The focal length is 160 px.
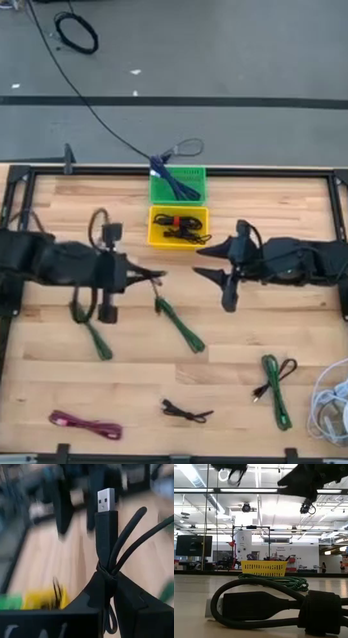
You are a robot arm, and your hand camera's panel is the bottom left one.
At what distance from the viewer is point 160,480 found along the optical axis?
0.533 metres

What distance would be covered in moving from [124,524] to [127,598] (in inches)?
18.95

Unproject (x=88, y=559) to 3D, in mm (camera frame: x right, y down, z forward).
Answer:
(4, 28, 484)

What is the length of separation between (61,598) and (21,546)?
1.191 ft

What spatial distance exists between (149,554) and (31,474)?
13.12 inches

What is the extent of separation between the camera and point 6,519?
289.6cm

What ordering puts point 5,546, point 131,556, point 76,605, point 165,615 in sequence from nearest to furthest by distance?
point 165,615, point 76,605, point 131,556, point 5,546

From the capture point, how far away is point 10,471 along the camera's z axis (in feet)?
5.760

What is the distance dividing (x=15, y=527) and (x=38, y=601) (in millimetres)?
2530

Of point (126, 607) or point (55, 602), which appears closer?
point (126, 607)

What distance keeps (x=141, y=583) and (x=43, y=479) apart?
0.994 feet

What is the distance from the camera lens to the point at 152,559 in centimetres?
40.2

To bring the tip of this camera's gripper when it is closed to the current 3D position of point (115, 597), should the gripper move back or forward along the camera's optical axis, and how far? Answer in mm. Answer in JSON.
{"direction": "back", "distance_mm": 19}

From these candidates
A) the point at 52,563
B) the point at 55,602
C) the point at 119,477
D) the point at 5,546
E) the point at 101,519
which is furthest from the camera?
the point at 5,546

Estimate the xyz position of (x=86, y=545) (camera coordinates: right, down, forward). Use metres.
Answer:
(-0.002, -0.017, 0.526)

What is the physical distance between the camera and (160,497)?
1.779 feet

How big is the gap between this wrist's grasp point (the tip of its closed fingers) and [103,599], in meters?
0.042

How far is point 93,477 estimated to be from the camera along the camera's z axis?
0.192m

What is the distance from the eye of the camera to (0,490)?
2.782 m

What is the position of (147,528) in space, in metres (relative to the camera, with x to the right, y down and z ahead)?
(0.188, -0.071, 0.476)

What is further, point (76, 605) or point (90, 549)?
point (90, 549)

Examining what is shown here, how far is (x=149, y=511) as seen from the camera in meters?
0.520

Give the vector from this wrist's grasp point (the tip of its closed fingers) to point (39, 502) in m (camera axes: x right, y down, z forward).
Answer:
(-0.092, -0.097, 0.146)

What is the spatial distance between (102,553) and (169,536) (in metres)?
0.392

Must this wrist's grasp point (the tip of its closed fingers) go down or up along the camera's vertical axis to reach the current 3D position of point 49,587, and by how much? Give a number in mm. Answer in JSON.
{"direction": "down", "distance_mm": 88}

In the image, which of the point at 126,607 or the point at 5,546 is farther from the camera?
the point at 5,546

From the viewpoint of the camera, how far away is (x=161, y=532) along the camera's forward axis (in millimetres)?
446
